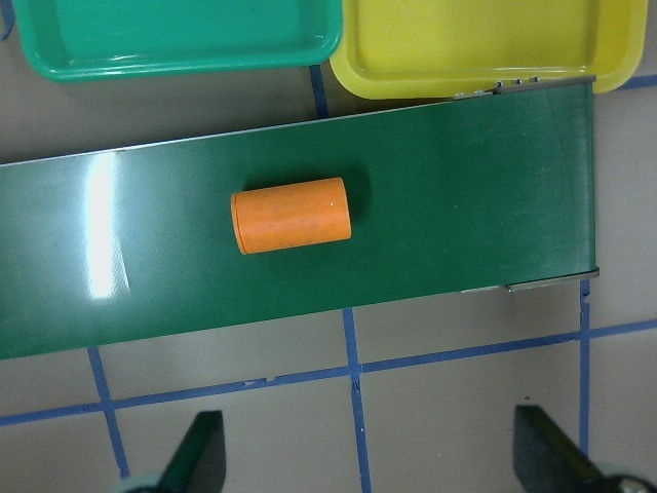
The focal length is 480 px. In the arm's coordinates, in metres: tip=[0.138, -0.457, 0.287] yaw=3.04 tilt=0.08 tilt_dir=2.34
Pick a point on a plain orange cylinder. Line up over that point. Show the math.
Plain orange cylinder: pixel (300, 215)
Where the gripper would land: (329, 275)
Offset right in the picture ≈ -0.021 m
Offset up in the picture ≈ 0.052 m
Picture right, in the arm's axes = (cos(yaw), sin(yaw)) = (cos(3.04), sin(3.04)) = (-0.995, 0.101)
Picture up, in the arm's axes = (-sin(yaw), cos(yaw)) = (-0.101, -0.995)
Move = offset right · picture right + offset up · picture up = -0.021 · (-0.995, 0.101) + 0.052 · (-0.101, -0.995) = (0.016, -0.054) m
Target = tip + move = (0.138, -0.457) + (0.016, -0.054) = (0.154, -0.511) m
Distance to move = √(0.016² + (-0.054)²) = 0.056 m
Lined up already (within 0.02 m)? 0.056 ≥ 0.02, so no
